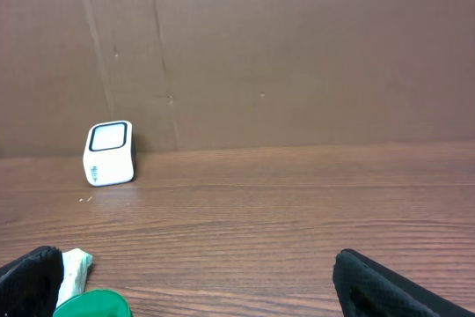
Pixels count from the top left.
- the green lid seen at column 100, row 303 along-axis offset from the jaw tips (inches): 2.8
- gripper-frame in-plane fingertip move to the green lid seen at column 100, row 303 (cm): left: 7.1 and down: 11.0
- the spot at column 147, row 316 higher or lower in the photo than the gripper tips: lower
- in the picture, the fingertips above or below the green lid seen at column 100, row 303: above
